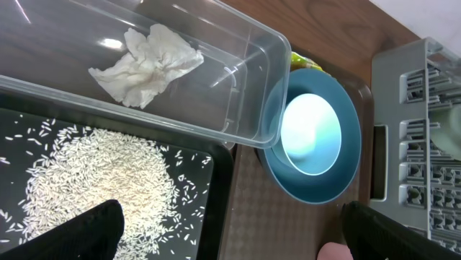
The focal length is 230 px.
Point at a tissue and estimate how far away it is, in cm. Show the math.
Location: (162, 58)
Opposite edges: (113, 98), (176, 34)
Span in pixels = √((176 - 113)² + (98 - 34)²) = 90 px
Physical span ≈ 10.2 cm
Distance = focal length · physical span / span in pixels = 230 · 10.2 / 90 = 26.1 cm
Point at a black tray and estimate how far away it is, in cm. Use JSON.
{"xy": [39, 109], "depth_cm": 23.5}
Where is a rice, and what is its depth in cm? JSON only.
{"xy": [101, 161], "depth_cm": 25.8}
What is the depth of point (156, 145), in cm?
28.7
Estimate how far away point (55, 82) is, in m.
0.247
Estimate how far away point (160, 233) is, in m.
0.281
